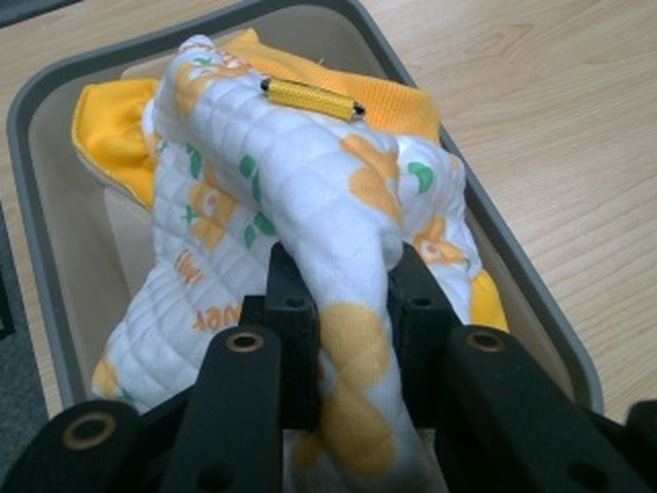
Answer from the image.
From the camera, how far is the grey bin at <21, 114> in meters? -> 0.21
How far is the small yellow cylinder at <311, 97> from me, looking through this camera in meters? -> 0.12
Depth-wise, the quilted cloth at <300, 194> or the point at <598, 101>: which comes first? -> quilted cloth at <300, 194>
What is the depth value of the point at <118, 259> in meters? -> 0.27
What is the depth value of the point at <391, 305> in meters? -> 0.09
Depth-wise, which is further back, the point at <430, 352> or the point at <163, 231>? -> point at <163, 231>
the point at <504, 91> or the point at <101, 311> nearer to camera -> point at <101, 311>
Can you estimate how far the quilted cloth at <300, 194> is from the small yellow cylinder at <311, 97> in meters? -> 0.04
